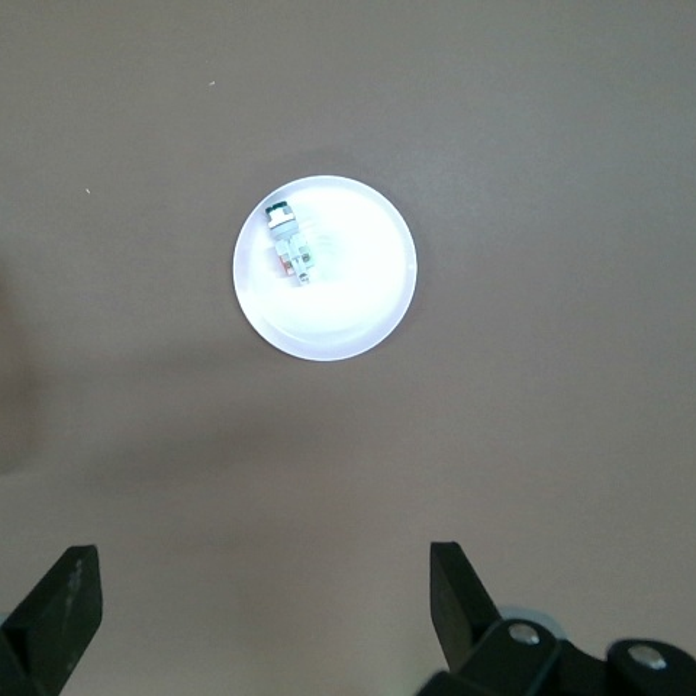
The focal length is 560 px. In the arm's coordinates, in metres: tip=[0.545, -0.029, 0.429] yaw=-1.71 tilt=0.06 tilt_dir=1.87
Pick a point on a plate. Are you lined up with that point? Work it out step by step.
Plate: at (354, 297)
Spot straight below the gripper: (311, 349)
Offset right in the image ≈ 0.045 m
Offset up in the image ≈ 0.053 m
Image right, in the arm's axes = (cos(yaw), sin(yaw)) = (cos(-1.71), sin(-1.71)) = (-0.139, -0.990)
Image up, in the arm's axes = (-sin(yaw), cos(yaw)) = (0.990, -0.139)
Move = offset right × image right + offset up × image up = 0.045 × (-0.139, -0.990) + 0.053 × (0.990, -0.139) = (0.046, -0.052) m
New position = tip + move = (0.545, -0.029) + (0.046, -0.052) = (0.591, -0.081) m
Distance to move = √(0.046² + (-0.052)²) = 0.069 m
Lined up (within 0.02 m)? 0.069 ≥ 0.02, so no
